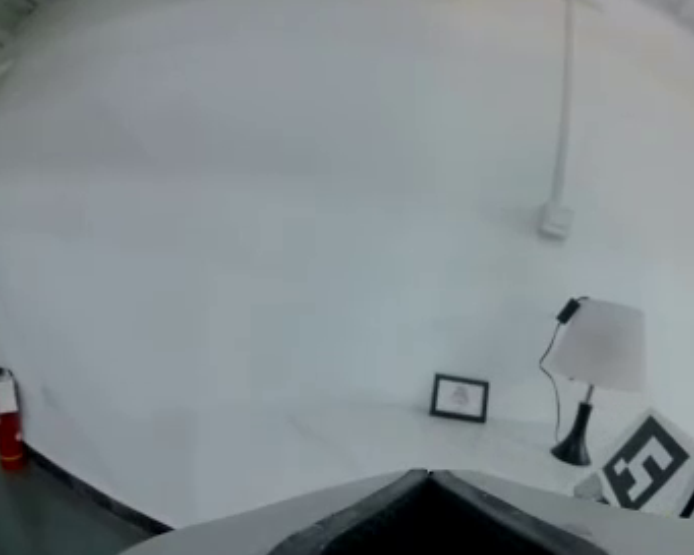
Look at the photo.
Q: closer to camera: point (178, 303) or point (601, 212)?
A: point (601, 212)
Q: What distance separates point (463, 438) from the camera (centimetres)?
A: 57.7 centimeters
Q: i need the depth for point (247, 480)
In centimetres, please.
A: 81.6 centimeters
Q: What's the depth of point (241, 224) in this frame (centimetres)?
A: 89.6 centimeters
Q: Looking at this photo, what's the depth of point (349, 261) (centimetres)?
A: 82.4 centimeters
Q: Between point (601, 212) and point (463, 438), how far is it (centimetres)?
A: 75.3 centimeters
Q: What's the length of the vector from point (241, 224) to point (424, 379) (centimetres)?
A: 66.6 centimeters
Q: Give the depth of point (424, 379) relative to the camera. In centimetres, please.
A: 75.2 centimeters
